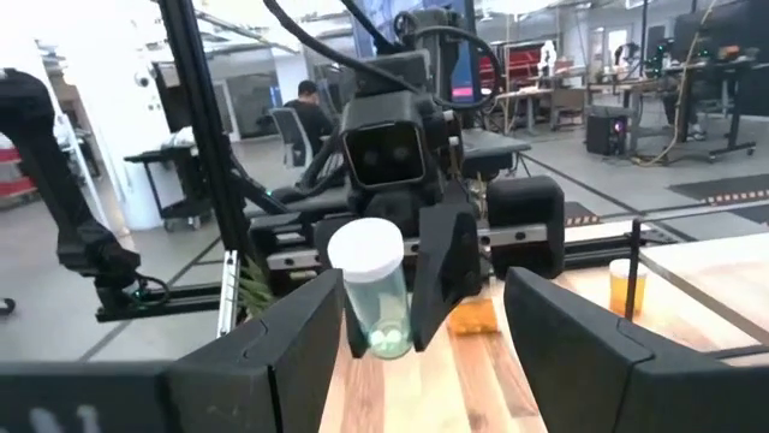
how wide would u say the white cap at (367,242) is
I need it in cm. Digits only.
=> 2.8
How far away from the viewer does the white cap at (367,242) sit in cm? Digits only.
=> 14.1
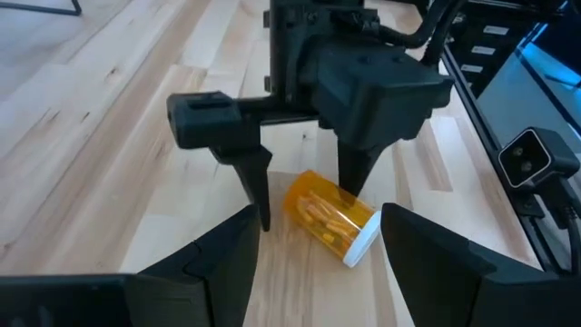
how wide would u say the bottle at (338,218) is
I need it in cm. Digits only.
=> 4.2
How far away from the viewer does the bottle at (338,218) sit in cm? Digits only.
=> 21.4
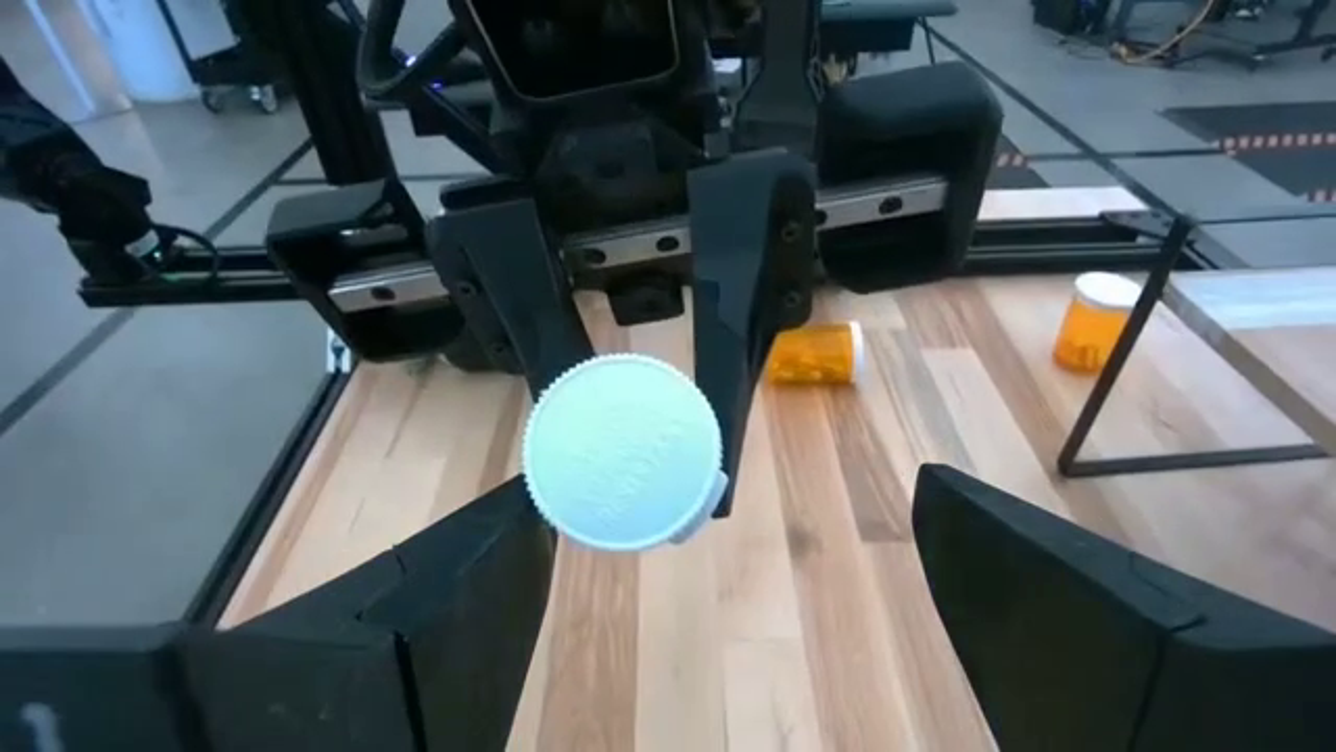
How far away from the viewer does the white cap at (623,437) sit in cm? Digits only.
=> 9.0
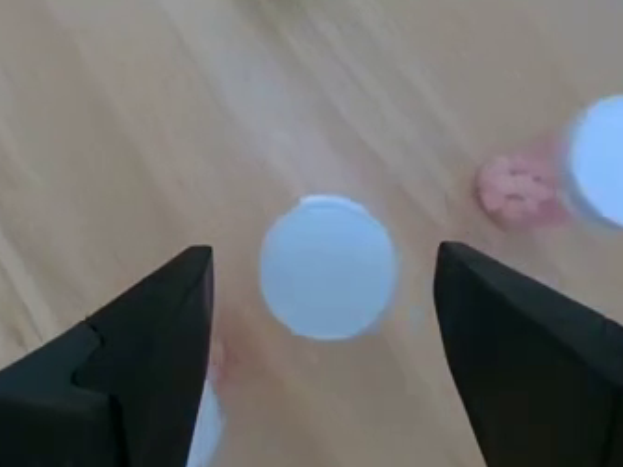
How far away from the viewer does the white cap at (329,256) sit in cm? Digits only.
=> 11.2
